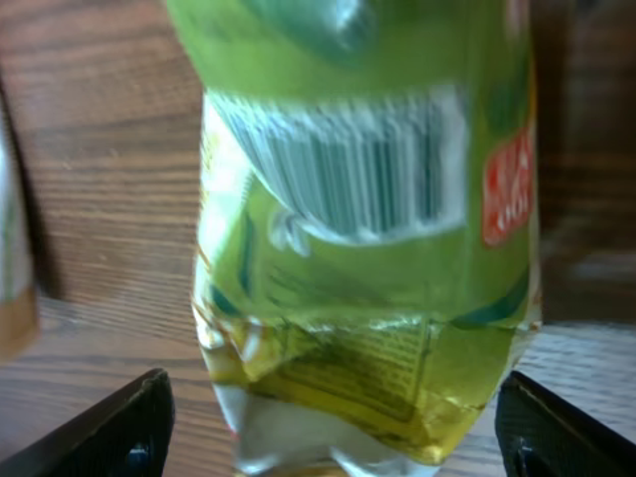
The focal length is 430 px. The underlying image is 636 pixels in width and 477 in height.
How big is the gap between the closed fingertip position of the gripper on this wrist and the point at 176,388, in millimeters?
122

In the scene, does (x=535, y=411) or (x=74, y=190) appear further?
(x=74, y=190)

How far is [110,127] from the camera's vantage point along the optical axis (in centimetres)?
14.0

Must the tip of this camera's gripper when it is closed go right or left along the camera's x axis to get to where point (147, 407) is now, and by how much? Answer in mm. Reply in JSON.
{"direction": "left", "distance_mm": 36}

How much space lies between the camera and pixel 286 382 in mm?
86

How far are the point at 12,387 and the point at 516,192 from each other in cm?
33.3

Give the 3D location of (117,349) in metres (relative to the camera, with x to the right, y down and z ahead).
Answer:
(-0.092, 0.051, 0.200)

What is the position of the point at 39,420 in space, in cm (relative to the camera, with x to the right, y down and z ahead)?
(-18.4, 12.1, 28.9)

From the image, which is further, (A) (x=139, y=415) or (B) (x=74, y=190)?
(B) (x=74, y=190)

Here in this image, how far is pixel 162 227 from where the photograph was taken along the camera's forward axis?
150 mm

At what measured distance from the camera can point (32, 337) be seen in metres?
0.191

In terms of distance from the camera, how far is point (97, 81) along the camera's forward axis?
0.134 m

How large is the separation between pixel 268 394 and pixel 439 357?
0.114ft

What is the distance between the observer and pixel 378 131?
0.062 meters

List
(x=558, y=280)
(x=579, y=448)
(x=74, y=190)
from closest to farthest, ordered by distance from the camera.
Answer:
(x=579, y=448), (x=558, y=280), (x=74, y=190)

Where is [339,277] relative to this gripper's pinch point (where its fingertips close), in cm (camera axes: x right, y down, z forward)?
(0.1, -2.8, -2.0)

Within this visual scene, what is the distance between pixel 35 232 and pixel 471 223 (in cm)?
19.0

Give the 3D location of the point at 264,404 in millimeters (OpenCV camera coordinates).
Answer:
(-11, 33, 87)

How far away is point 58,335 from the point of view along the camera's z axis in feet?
0.729

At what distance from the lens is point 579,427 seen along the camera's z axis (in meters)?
0.066

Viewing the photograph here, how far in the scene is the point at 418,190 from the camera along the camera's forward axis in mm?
66

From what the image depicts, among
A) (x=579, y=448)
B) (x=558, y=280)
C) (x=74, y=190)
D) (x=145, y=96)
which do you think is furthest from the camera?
(x=74, y=190)

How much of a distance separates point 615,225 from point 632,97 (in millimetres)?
26

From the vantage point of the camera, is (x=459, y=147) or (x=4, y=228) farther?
(x=4, y=228)

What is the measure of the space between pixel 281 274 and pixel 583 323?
73 mm

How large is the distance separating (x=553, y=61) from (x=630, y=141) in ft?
0.069

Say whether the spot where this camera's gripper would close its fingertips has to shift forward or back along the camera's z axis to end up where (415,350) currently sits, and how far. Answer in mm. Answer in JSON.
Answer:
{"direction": "back", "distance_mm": 17}
